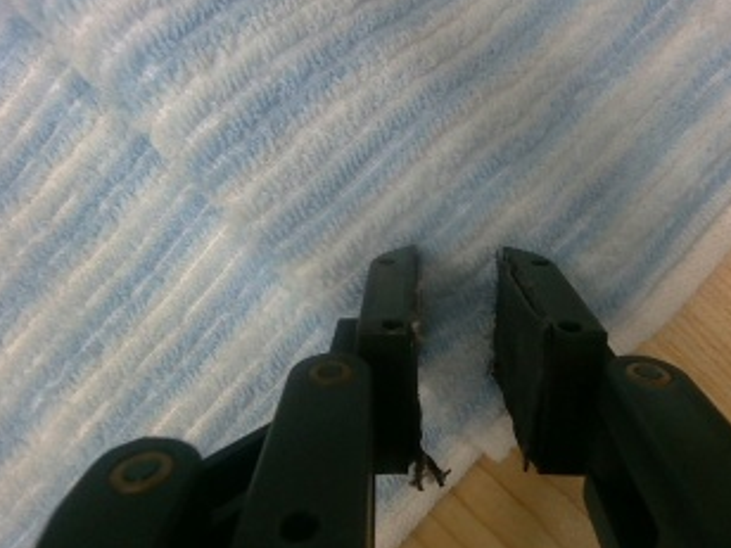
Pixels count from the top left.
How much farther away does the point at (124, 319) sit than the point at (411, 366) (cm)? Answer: Estimated 5.3 cm.
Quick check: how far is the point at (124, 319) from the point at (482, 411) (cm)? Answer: Looks like 8.7 cm.
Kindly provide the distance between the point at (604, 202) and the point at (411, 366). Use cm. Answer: 6.9 cm
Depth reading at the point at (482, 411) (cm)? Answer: Maybe 10.1 cm.
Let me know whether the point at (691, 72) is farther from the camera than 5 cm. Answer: yep
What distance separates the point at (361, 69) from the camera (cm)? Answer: The camera is 11.9 cm from the point at (361, 69).
